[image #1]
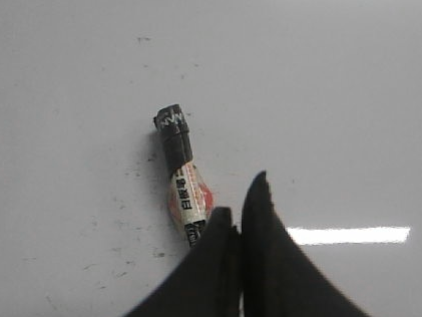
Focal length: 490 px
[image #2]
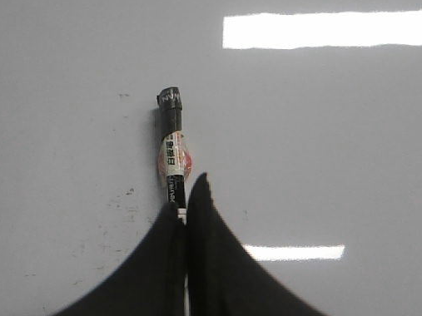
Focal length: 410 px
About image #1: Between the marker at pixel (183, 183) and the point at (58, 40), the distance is 14.9 centimetres.
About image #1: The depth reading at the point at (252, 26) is 37.3 centimetres.
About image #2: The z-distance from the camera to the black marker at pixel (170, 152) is 34.4 centimetres.
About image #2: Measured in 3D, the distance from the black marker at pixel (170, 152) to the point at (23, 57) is 17.6 centimetres.
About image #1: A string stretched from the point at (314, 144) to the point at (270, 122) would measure 3.5 centimetres.
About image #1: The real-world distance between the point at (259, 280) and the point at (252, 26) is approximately 30.7 centimetres.
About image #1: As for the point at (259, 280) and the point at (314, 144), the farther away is the point at (314, 144).
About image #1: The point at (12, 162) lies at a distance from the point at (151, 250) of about 11.5 centimetres.
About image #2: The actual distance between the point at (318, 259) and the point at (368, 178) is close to 8.7 centimetres.
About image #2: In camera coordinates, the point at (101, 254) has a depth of 34.1 centimetres.
